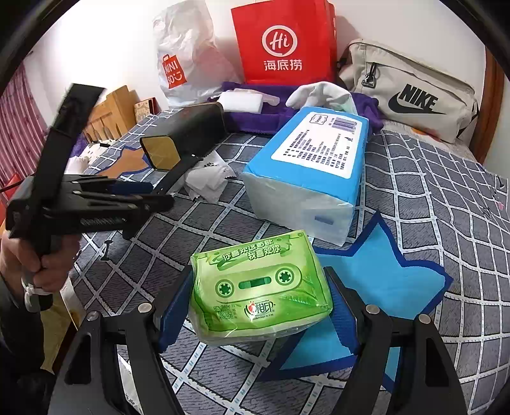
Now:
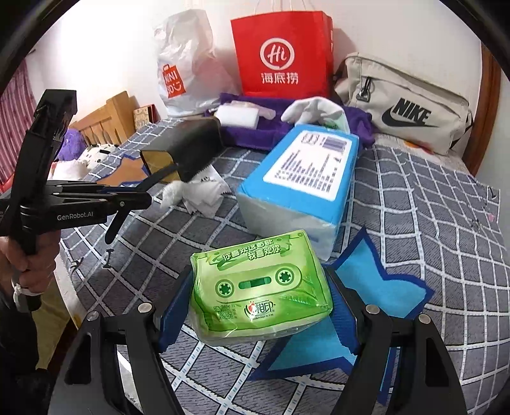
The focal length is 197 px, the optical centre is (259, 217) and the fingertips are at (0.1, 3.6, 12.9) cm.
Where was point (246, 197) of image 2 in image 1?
[253, 176]
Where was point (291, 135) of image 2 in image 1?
[298, 117]
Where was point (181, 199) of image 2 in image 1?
[183, 186]
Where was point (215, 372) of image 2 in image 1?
[221, 372]
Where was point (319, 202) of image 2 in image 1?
[333, 179]
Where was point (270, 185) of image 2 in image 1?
[280, 163]
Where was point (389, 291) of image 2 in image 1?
[408, 278]
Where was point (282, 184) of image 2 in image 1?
[292, 161]
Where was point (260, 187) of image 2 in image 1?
[268, 166]
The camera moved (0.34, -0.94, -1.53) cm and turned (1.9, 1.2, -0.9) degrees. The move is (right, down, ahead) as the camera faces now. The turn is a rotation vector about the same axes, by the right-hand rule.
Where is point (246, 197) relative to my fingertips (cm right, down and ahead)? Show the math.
Match in image 1: (253, 176)
Lens distortion: small
Corrected for the turn = (253, 176) rotated by (-1.9, -1.2, 0.9) degrees = (250, 183)
Parallax in y = 183 - 197 = -14 px
Pixels from centre = 183 - 217 = -34 px
Depth = (focal length * move down - pixels from centre * move ahead) / parallax = (197 * (-0.94) - (-34) * (-1.53)) / (-14) = (-185.18 - 52.02) / (-14) = -237.2 / (-14) = 16.9 cm
Right of the camera = (x - centre x) * depth / focal length = (246 - 259) * 16.9 / 197 = -1.1 cm
Down from the camera = (y - centre y) * depth / focal length = (197 - 217) * 16.9 / 197 = -1.7 cm
From the fingertips = (right, down, depth) - fingertips = (-1.1, -1.7, 16.9) - (0.1, 3.6, 12.9) = (-1.2, -5.3, 4.0) cm
Would closing now pinch that exact spot? no
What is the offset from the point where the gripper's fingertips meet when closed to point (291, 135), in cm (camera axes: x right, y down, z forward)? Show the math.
Match in image 1: (298, 117)
Lens distortion: too large to triangulate
Depth ≈ 22.2 cm
Right of the camera ≈ 3.9 cm
Down from the camera ≈ -9.9 cm
From the fingertips = (right, down, depth) - fingertips = (3.9, -9.9, 22.2) - (0.1, 3.6, 12.9) = (3.8, -13.5, 9.3) cm
Would closing now pinch that exact spot? no
